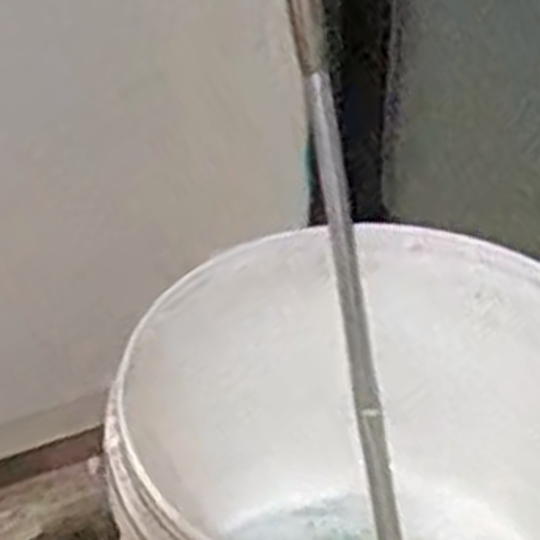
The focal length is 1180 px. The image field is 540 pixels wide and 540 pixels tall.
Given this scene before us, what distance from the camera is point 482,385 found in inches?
31.65

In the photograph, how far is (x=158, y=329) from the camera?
74.4 cm

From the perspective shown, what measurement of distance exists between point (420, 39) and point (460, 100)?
0.062 m

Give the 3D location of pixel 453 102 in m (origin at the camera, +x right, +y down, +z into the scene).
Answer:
(0.146, -0.133, 0.956)

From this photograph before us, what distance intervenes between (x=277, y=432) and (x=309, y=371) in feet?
0.177

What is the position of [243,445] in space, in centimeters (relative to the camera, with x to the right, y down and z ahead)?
(-1.9, 12.4, 82.9)

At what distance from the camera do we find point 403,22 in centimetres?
91.8

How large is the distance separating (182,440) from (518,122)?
37.3 centimetres

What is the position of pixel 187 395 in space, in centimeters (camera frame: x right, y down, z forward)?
(-5.6, 8.4, 78.7)

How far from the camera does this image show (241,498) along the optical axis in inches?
33.55

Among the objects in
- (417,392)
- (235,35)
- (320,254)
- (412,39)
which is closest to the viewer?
(320,254)

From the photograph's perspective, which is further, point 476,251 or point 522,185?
point 522,185

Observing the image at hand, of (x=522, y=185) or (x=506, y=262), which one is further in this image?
(x=522, y=185)

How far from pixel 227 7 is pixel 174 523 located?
0.686 meters

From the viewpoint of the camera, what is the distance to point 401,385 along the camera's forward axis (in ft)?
2.704

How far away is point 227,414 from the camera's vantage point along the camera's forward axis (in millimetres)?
809

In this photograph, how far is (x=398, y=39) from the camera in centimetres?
92.6

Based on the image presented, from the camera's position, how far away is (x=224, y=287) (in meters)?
0.736

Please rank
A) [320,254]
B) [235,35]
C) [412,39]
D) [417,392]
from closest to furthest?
[320,254]
[417,392]
[412,39]
[235,35]

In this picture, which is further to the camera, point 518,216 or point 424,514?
point 518,216

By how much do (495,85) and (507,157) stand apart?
0.197 ft

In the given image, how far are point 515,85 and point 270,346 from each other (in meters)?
0.309

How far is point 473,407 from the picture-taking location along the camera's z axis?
32.00 inches
